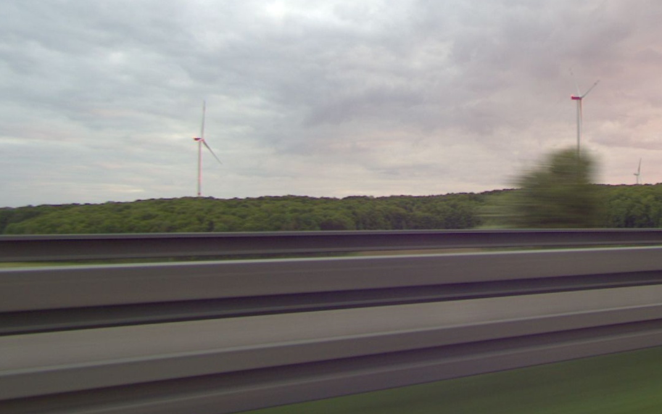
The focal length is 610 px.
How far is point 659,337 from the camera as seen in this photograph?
14.0 feet

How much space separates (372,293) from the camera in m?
3.82

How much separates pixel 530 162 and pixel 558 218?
287 cm

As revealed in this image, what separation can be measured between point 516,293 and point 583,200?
68.2ft

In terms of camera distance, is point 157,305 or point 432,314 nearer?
point 157,305

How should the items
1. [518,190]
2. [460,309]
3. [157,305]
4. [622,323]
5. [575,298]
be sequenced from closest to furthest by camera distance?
[157,305] → [622,323] → [460,309] → [575,298] → [518,190]

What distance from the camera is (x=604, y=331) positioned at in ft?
13.5

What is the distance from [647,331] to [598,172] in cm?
2536

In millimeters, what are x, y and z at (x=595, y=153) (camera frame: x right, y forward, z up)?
(12584, 27253, 2444)

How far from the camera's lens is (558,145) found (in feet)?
93.5

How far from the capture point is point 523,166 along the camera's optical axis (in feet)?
86.1

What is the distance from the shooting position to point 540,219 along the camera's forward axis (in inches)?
998

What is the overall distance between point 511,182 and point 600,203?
4.07 meters

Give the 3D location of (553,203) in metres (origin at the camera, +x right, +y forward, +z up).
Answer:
(9.82, 25.47, 0.15)

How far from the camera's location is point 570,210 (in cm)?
2534

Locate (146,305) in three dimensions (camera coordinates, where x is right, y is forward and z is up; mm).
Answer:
(-900, 3280, -475)

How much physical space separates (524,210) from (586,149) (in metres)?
4.79

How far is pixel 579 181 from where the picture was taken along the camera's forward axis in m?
24.9

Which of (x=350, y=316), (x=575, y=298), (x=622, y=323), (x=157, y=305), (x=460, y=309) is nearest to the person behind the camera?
(x=157, y=305)

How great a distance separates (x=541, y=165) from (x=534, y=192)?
3.45 metres

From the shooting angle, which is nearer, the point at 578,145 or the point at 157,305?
the point at 157,305

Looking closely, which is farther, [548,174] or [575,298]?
[548,174]

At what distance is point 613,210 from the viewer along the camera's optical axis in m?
25.9
